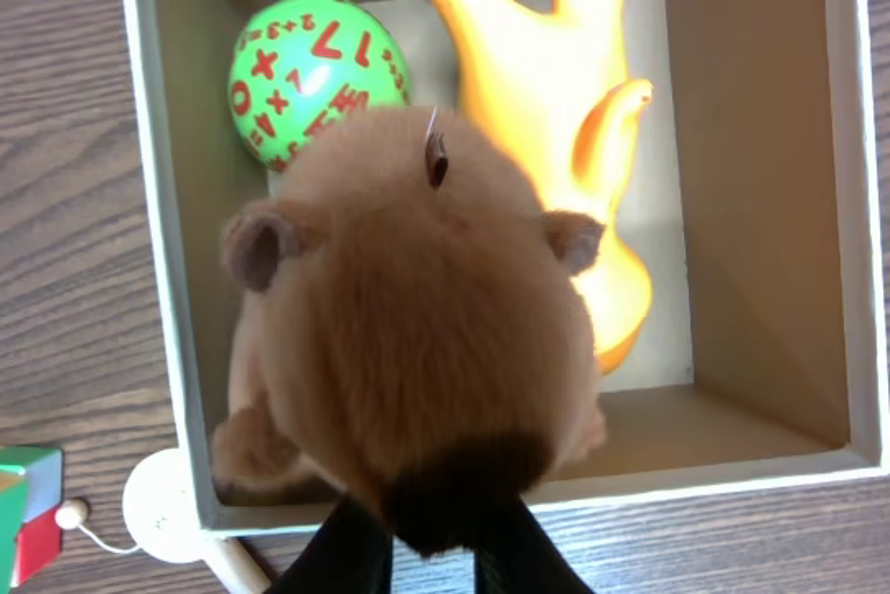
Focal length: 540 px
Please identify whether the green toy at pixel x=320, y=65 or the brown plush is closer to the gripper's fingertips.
the brown plush
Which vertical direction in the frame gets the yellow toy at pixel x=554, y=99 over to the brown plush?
down
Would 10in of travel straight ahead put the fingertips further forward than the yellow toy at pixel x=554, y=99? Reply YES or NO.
YES
